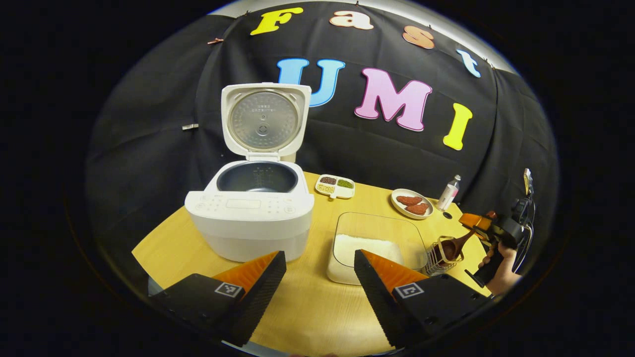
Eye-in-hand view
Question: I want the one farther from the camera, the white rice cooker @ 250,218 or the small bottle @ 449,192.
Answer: The small bottle.

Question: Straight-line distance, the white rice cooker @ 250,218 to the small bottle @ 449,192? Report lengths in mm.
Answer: Approx. 742mm.

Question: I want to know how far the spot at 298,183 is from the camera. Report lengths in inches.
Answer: Approx. 14.6in.

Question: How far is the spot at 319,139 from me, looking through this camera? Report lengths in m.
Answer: Approx. 0.729m.

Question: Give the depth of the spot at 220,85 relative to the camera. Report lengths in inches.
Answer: Approx. 23.7in.

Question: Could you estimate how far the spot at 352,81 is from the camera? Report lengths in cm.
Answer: Approx. 56.8cm.

